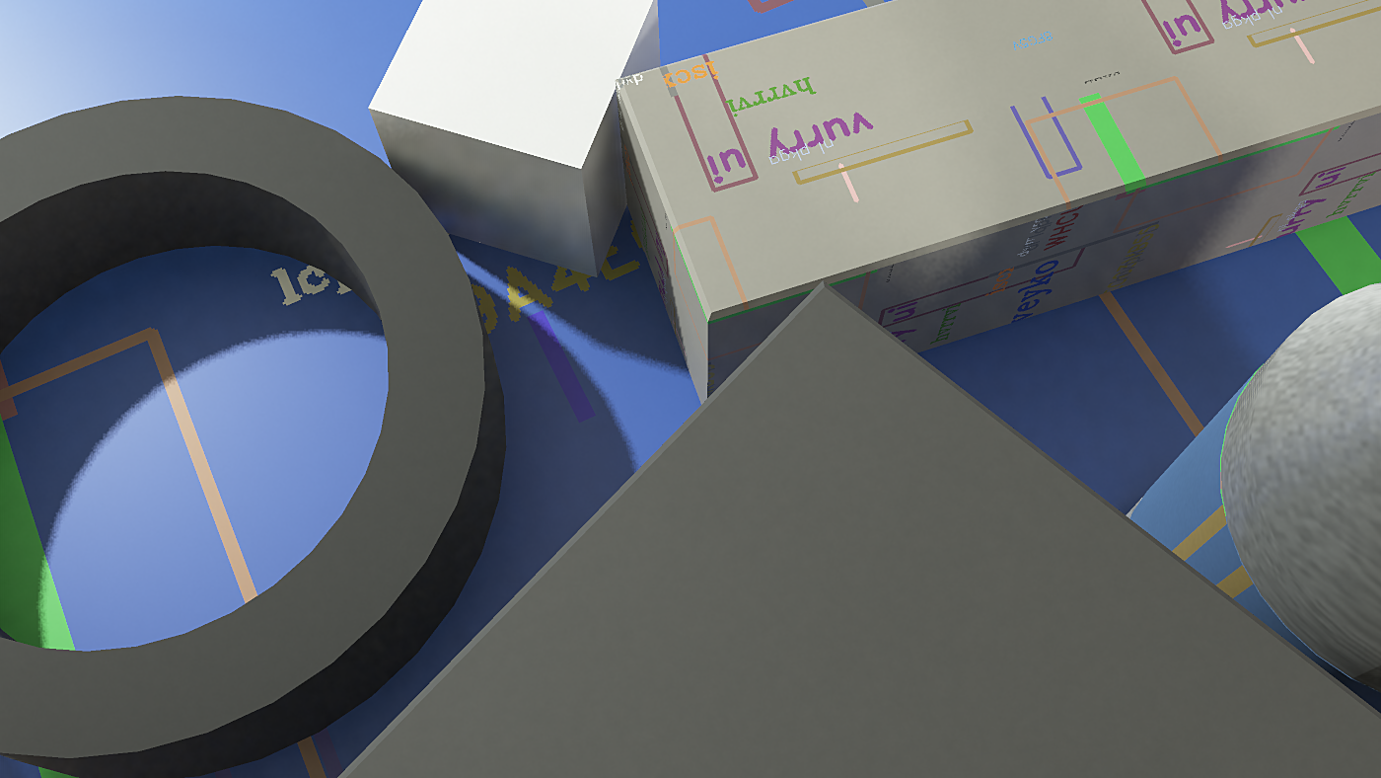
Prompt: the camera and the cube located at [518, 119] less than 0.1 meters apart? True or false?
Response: false

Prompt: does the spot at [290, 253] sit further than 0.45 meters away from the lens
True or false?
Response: false

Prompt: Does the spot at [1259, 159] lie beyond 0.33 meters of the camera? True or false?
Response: false

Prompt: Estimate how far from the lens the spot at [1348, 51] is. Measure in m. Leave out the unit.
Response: 0.207

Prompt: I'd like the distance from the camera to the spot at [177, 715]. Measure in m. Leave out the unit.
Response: 0.184

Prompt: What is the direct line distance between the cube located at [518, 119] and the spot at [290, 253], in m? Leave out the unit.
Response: 0.054

